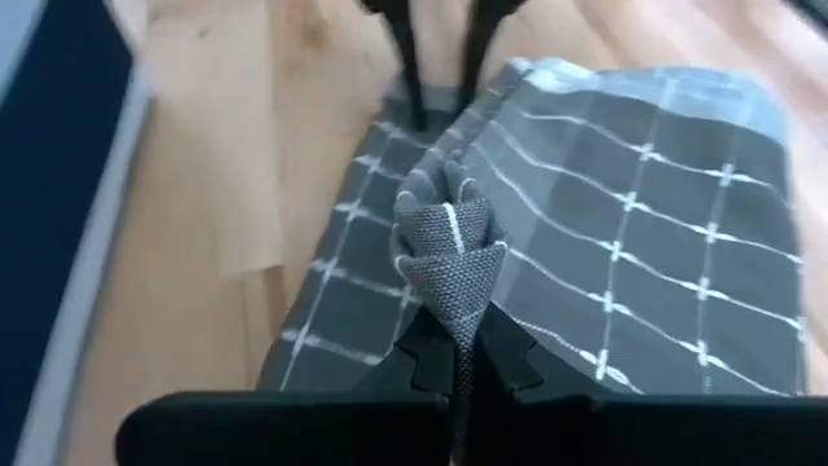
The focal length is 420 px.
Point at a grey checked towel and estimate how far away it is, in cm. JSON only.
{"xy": [588, 207], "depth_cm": 19.6}
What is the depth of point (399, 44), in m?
0.220
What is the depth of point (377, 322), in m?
0.183
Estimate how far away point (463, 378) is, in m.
0.081
